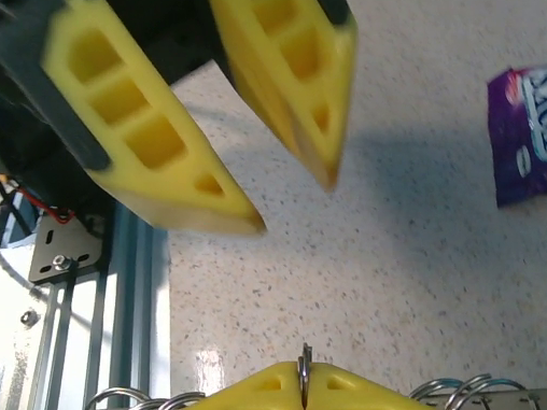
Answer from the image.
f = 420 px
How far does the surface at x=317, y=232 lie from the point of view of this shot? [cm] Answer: 32.2
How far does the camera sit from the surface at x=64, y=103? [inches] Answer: 3.8
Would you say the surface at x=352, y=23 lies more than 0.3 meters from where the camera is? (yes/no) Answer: no
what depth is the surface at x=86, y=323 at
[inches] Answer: 13.0
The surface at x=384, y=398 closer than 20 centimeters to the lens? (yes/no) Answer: yes
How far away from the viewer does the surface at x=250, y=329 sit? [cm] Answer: 28.9
